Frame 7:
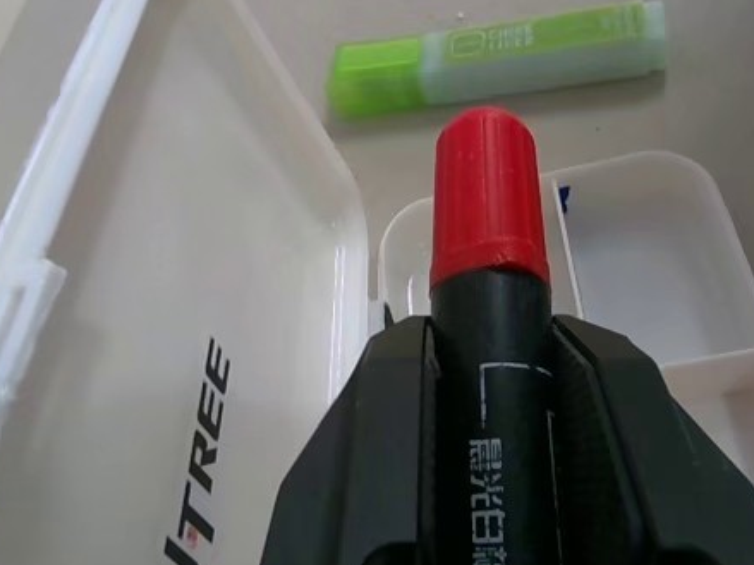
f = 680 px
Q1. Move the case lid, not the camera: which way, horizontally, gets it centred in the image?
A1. right

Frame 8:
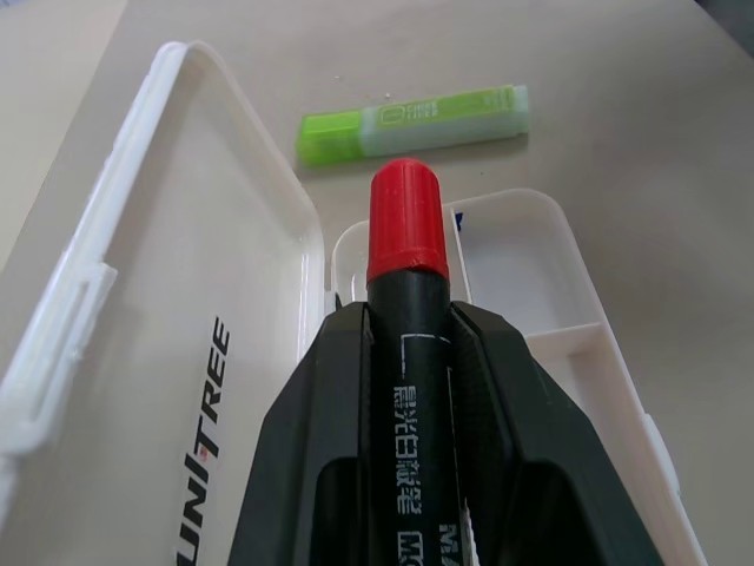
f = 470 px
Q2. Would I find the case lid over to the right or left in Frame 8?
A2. left

